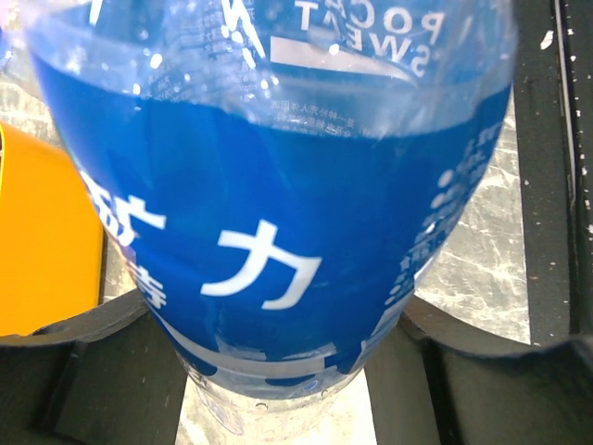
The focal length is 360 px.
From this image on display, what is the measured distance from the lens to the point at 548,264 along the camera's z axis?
0.247 metres

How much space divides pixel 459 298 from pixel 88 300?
348 mm

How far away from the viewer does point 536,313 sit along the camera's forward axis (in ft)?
0.790

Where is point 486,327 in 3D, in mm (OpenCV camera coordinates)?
(131, 70, 246)

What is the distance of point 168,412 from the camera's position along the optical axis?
0.110 metres

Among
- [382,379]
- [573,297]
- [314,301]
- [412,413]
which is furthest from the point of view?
[573,297]

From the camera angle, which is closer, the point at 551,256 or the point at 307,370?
the point at 307,370

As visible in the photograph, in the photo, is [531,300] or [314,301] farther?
[531,300]

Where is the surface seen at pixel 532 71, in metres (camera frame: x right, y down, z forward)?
(0.174, -0.112, 0.263)

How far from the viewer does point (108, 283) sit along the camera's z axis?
39.1 centimetres

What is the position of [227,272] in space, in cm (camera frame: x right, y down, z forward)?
(-1.0, 0.7, 5.6)

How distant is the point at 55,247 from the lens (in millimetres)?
338

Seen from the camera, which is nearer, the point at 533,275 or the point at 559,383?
the point at 559,383

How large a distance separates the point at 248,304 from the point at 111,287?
383 millimetres

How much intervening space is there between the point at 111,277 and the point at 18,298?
9.6 centimetres

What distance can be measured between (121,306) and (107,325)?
1.4cm

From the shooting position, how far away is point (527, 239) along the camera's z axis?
254 millimetres

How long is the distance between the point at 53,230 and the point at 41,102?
0.278 metres

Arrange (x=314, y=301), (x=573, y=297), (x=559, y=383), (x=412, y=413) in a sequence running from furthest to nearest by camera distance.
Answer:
(x=573, y=297) > (x=412, y=413) > (x=314, y=301) > (x=559, y=383)

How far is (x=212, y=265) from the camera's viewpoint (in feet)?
0.182

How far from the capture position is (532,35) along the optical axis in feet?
0.878

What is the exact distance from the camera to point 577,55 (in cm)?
25.1

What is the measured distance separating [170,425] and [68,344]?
2.67 inches
